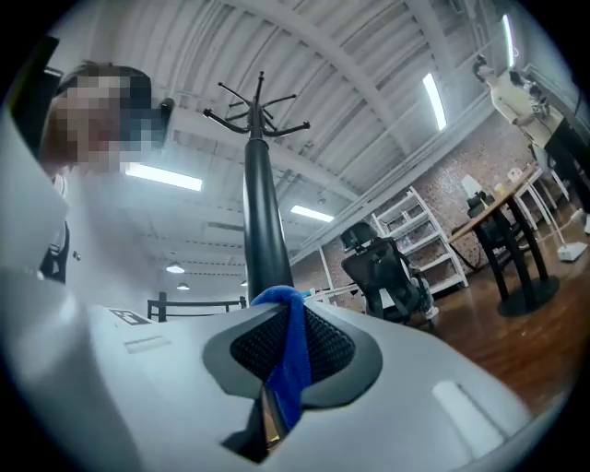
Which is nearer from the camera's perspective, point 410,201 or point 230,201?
point 410,201

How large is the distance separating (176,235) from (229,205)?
6.966ft

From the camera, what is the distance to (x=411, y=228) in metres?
2.479

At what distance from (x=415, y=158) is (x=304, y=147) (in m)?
2.463

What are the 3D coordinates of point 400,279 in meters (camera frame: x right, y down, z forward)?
(0.766, 0.345, 0.874)

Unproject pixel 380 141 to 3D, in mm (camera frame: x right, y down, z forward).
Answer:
(1667, -1873, 2271)

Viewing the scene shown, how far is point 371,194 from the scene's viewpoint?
3176mm

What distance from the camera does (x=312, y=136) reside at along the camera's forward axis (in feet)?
6.757

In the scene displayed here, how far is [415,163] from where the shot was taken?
95.31 inches

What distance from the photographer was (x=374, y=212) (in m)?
3.357

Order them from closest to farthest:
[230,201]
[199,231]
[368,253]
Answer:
[368,253] < [230,201] < [199,231]

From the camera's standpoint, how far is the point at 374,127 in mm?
1994

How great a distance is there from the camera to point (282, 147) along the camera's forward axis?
6.790 feet

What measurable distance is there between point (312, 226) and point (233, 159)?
122.01 inches

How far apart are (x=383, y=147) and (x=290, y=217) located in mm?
2877

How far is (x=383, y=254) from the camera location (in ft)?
3.084

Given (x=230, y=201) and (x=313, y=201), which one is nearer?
(x=230, y=201)

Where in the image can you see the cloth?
(291,364)

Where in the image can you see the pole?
(263, 221)
